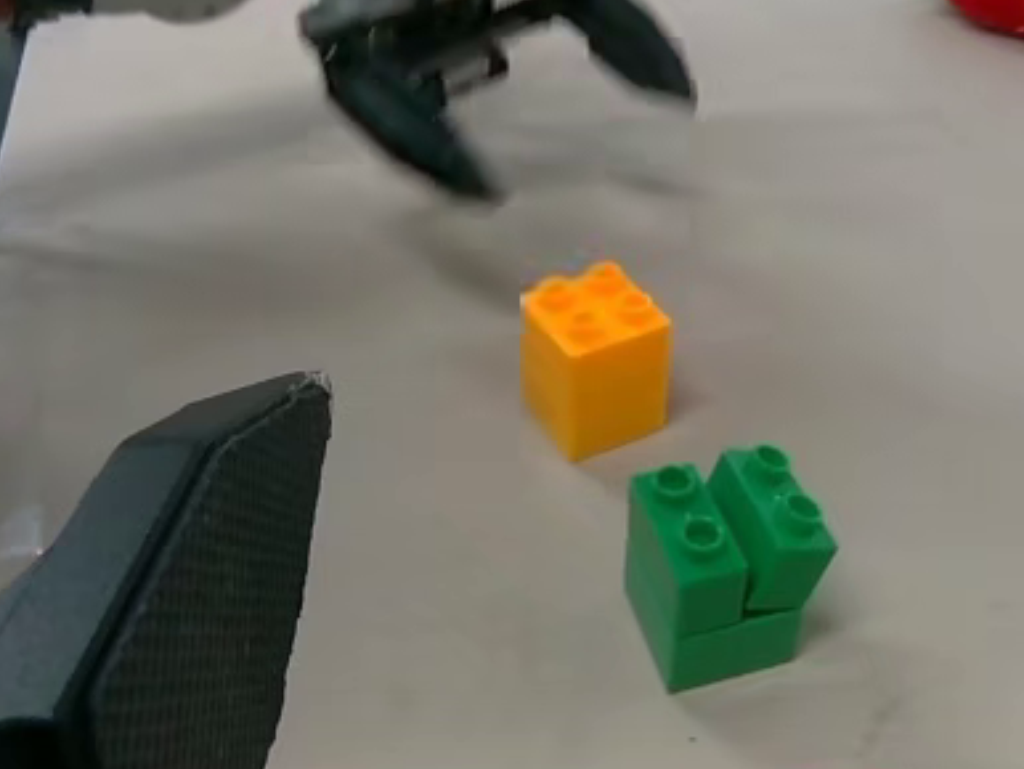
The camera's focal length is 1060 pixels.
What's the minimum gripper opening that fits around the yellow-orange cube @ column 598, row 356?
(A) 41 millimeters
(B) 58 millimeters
(A) 41 millimeters
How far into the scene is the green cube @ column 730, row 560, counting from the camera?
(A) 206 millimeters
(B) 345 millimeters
(A) 206 millimeters
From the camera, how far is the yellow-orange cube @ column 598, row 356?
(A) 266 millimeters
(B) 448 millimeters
(A) 266 millimeters
